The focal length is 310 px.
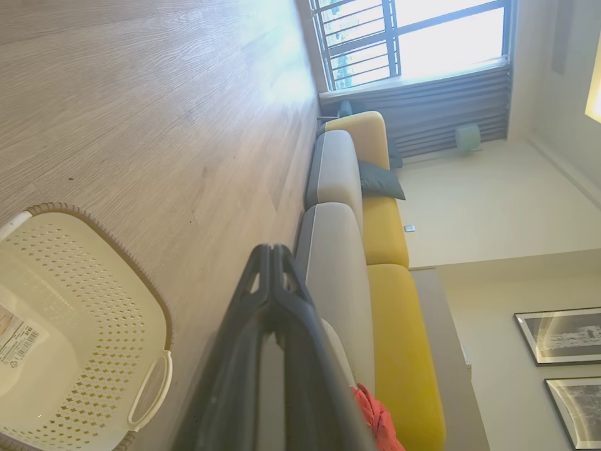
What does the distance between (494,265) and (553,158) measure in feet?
6.260

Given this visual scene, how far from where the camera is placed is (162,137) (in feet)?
2.497

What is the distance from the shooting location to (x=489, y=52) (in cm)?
404.3

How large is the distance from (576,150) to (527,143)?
2.298 ft

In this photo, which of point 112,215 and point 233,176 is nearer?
point 112,215

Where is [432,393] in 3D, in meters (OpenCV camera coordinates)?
(0.689, 0.882, 1.652)

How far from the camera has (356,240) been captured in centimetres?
179.6

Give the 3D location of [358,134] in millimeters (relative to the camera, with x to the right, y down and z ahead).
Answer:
(569, -910, 3073)

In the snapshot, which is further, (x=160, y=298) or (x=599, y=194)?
(x=599, y=194)

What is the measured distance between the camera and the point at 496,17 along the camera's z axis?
149.51 inches

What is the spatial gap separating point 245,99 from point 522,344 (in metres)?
2.786

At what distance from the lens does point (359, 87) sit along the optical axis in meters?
3.756

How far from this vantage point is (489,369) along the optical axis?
243.3cm

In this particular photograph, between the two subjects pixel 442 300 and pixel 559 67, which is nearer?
pixel 442 300

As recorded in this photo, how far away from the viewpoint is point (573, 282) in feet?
9.257

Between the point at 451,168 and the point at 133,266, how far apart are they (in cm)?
409.8

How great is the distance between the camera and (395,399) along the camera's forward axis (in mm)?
1616
